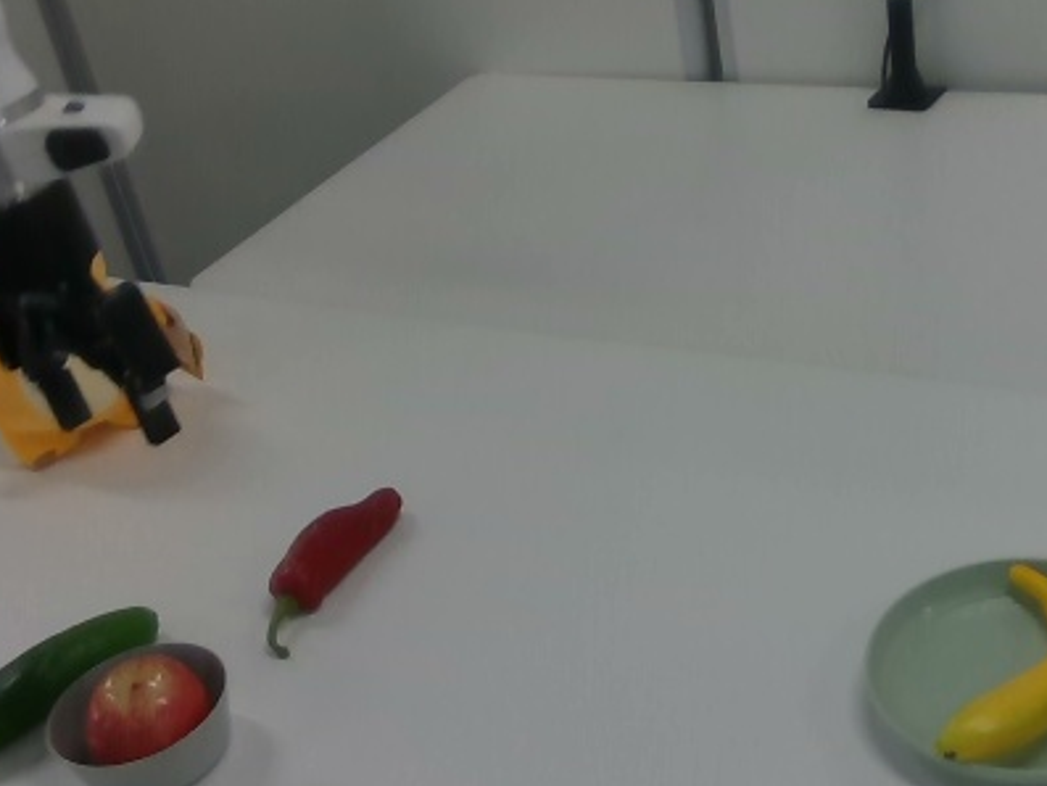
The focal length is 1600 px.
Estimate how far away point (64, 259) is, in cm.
93.4
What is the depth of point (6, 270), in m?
0.92
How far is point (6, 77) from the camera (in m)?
0.89
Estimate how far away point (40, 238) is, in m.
0.92
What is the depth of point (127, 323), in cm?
93.5
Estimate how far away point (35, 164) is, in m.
0.90
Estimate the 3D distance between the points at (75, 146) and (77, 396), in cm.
20.0
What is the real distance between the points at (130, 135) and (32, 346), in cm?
15.7
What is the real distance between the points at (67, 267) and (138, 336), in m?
0.06
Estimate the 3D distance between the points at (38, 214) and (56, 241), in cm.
1.9
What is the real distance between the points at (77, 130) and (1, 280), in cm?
10.2
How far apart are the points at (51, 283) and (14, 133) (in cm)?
9.0
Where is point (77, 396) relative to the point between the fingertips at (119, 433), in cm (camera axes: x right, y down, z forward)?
-3.5, -2.4, 2.2
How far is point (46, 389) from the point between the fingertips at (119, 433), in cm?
5.6
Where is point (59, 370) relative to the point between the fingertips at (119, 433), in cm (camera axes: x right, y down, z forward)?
-4.3, -4.1, 1.1
